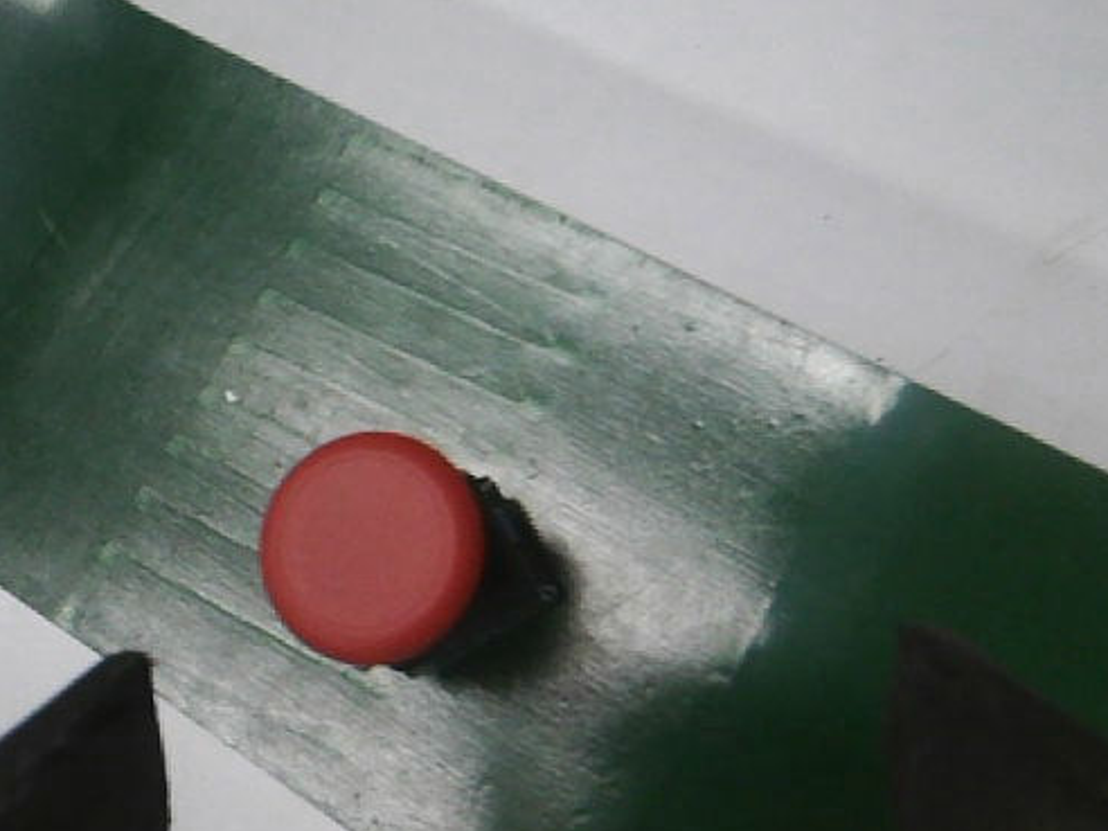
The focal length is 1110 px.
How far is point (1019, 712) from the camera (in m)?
0.094
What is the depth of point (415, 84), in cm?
36.0
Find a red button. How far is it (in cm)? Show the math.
Location: (372, 537)
Opposite edges: (309, 641), (435, 452)
Apparent span = sqrt((435 - 309)**2 + (641 - 452)**2) = 227 px
Actual span ~ 3.5 cm
Distance from the camera = focal length * actual span / apparent span = 1110 * 3.5 / 227 = 17.1 cm
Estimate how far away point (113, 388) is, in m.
0.276
